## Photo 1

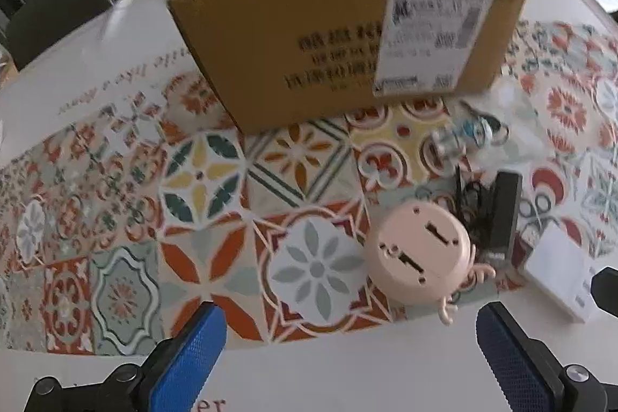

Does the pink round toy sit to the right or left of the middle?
Right
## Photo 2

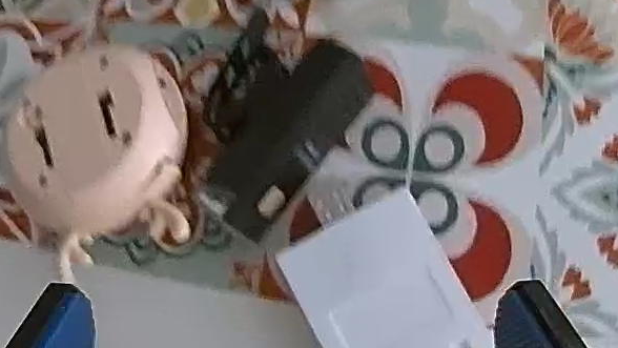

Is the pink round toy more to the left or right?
Left
